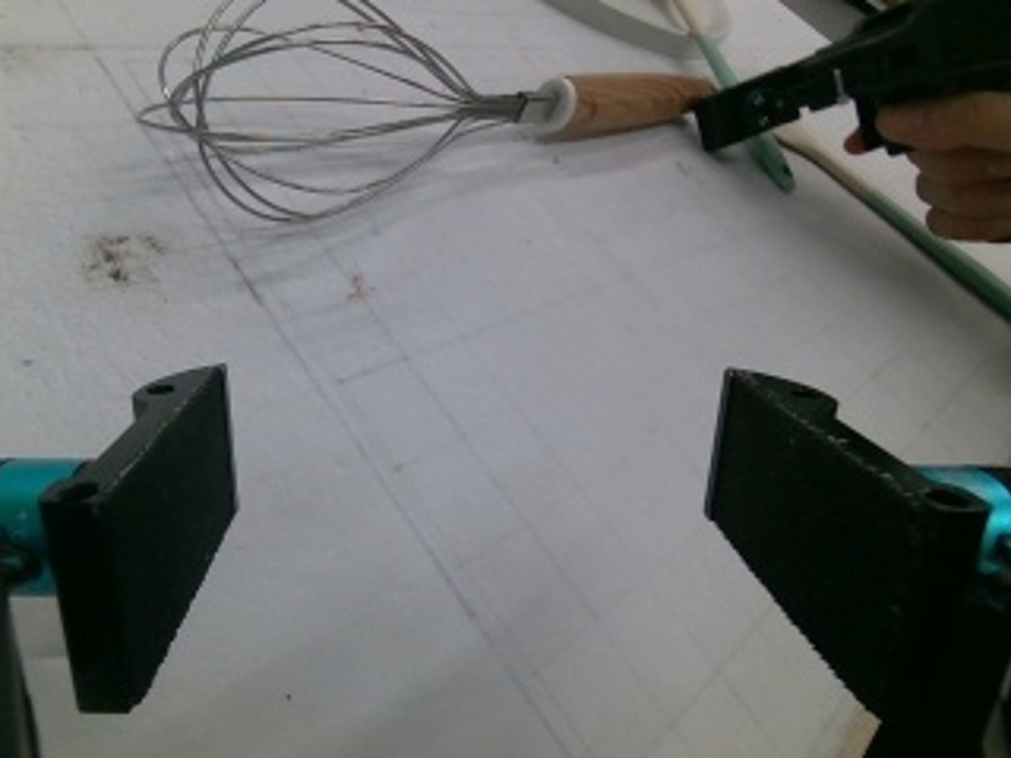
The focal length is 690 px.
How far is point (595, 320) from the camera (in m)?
0.21
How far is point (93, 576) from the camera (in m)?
0.06
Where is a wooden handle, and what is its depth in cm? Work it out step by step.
Position in the image: (611, 102)
Endpoints: (627, 74), (627, 127)
Span in pixels = 127 - 74 = 53 px
True span ≈ 2.1 cm
Depth = focal length × true span / span in pixels = 690 × 2.1 / 53 = 27.3 cm
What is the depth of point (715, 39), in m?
0.40
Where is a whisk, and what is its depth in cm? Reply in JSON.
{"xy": [308, 124], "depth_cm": 21.1}
